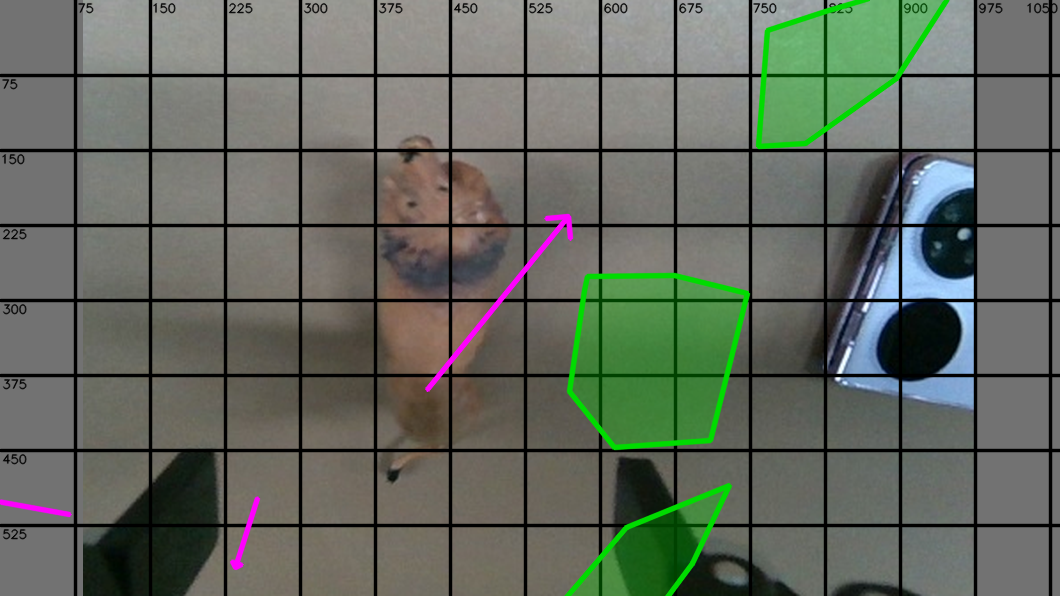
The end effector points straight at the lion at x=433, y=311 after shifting 0.3 cm right and 4.2 cm up.
